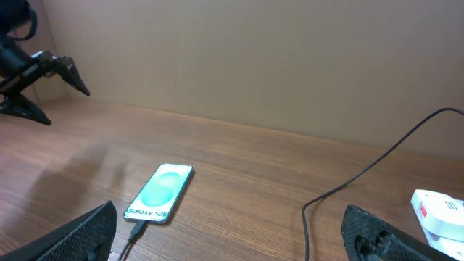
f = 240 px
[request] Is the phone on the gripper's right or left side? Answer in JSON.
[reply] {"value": "left"}
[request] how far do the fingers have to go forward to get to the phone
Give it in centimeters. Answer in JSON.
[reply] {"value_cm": 20.4}
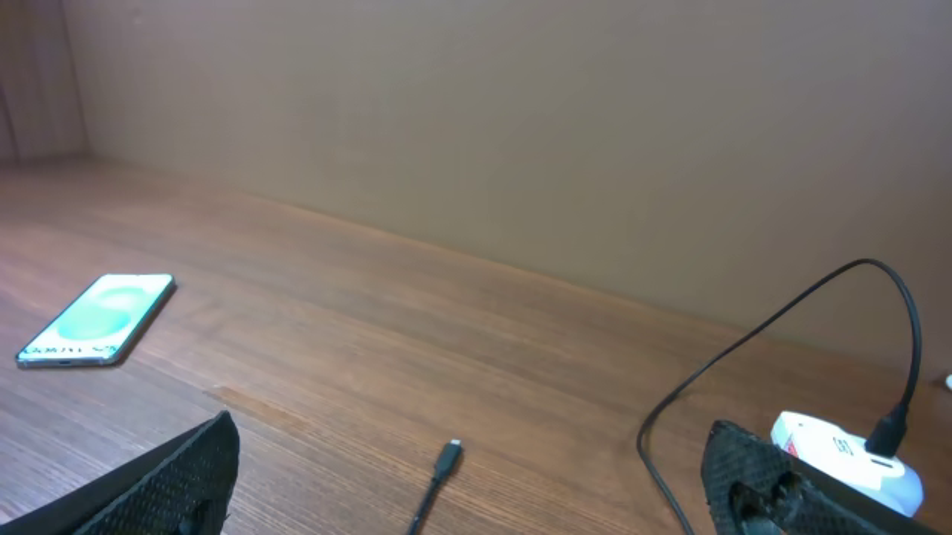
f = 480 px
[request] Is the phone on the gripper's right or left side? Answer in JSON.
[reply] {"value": "left"}
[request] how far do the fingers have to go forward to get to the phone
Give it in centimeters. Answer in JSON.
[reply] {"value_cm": 25.9}
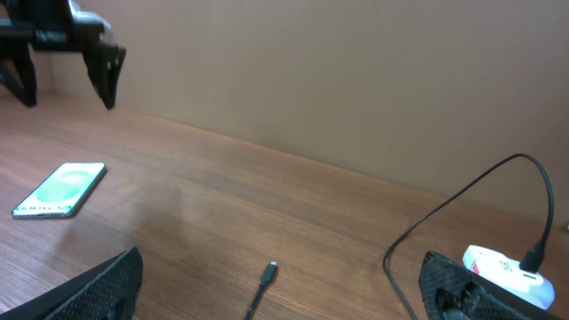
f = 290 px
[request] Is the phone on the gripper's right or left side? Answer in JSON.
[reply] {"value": "left"}
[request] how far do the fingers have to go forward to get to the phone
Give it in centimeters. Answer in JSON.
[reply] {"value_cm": 25.7}
